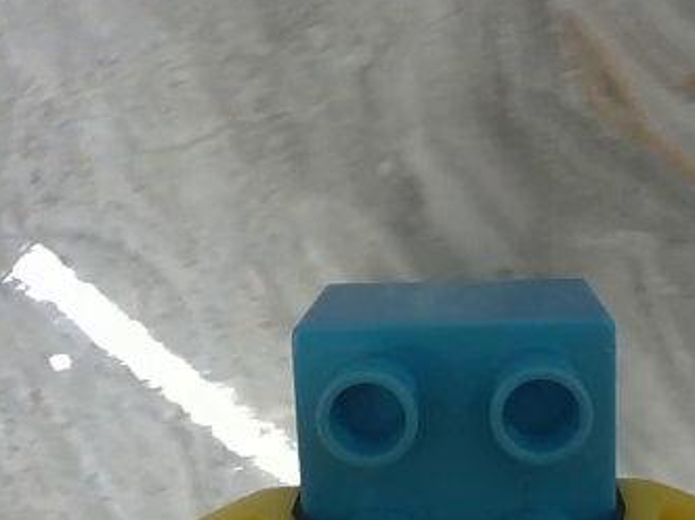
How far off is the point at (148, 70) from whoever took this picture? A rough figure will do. I'd estimate 14 cm.
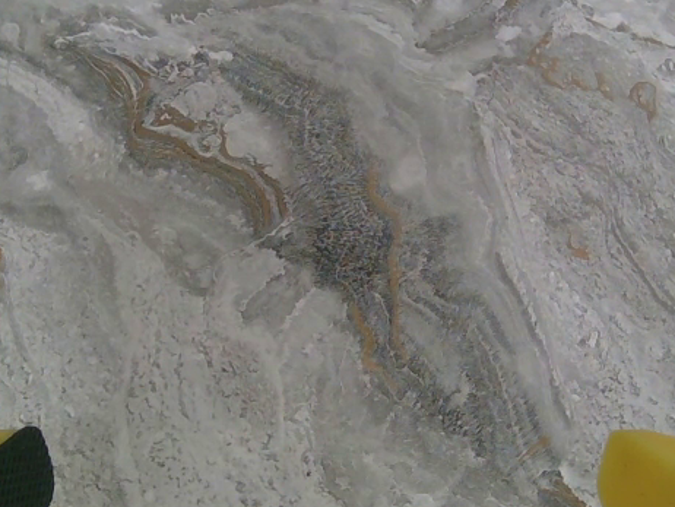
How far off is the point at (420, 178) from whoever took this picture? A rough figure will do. I'd estimate 19 cm.
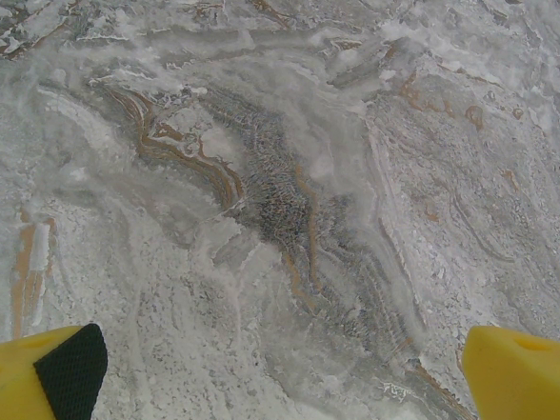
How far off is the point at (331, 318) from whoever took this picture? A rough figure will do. I'd estimate 18 cm.
